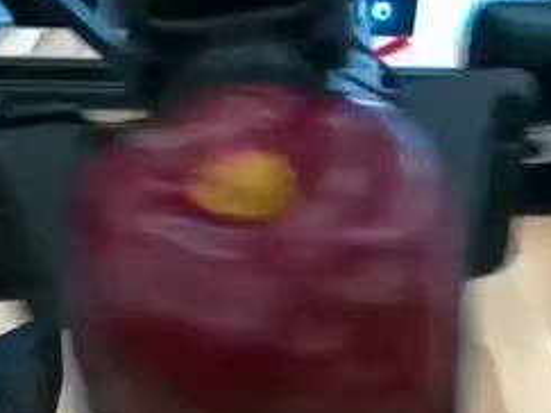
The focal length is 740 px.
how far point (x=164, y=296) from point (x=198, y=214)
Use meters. 0.013
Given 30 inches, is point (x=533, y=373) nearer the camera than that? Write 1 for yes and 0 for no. 1
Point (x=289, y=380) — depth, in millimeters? 98
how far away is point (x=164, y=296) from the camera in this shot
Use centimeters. 10.0
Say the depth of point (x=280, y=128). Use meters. 0.114
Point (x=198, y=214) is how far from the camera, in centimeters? 10.5
